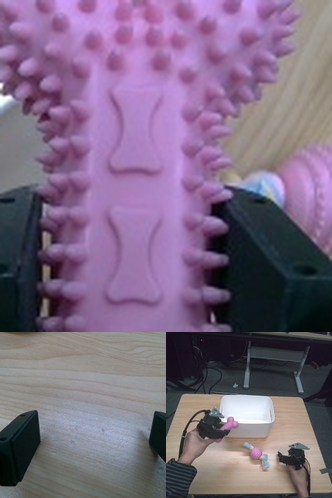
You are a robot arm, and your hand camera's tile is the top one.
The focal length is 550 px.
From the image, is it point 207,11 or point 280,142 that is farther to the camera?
point 280,142

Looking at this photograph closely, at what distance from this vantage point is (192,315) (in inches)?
3.08

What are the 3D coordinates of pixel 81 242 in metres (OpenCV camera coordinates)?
(-0.012, 0.011, 0.077)

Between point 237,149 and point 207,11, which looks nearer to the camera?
point 207,11

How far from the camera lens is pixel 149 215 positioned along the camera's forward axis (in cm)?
8.0

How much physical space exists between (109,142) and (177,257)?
2.0 centimetres

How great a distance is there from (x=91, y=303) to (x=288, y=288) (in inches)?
1.02

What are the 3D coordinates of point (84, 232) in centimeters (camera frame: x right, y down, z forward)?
(-1.2, 1.0, 7.8)

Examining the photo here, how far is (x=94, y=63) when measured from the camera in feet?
0.28

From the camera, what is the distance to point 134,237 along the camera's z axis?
78mm

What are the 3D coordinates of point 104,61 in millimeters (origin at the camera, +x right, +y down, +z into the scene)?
(-10, -16, 85)

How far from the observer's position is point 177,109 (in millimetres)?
86

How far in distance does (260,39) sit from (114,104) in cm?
2.6

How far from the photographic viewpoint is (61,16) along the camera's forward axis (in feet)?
0.27

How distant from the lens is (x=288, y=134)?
1.126ft

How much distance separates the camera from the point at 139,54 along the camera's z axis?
0.284 feet

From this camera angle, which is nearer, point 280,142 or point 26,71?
point 26,71

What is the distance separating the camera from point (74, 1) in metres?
0.09

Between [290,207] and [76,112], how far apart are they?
206mm

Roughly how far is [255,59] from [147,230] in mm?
34

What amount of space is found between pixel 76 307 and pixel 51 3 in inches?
1.82
